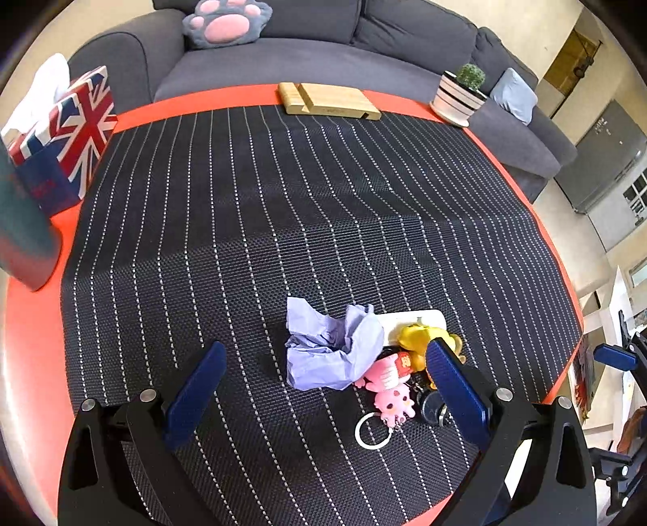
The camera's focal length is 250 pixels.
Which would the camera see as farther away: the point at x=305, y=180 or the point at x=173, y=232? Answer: The point at x=305, y=180.
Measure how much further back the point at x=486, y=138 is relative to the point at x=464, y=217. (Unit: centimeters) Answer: Approx. 44.8 cm.
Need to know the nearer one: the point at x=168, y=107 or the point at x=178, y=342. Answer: The point at x=178, y=342.
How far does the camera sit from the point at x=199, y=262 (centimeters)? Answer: Approx. 14.4 cm.
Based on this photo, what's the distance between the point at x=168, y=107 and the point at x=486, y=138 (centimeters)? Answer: Approx. 95.9 cm.
